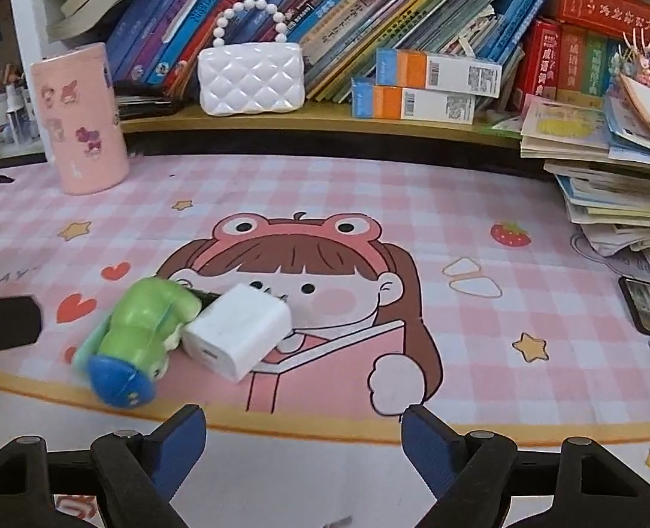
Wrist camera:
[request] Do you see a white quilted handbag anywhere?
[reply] Yes
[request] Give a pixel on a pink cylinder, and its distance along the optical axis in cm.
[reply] x=82, y=117, 39.7 centimetres
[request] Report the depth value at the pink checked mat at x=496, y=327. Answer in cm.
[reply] Around 27.7 centimetres
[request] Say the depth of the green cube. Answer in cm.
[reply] I can't answer that: there isn't a green cube in the photo.
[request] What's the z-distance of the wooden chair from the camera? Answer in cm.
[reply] I can't tell, because I don't see any wooden chair.
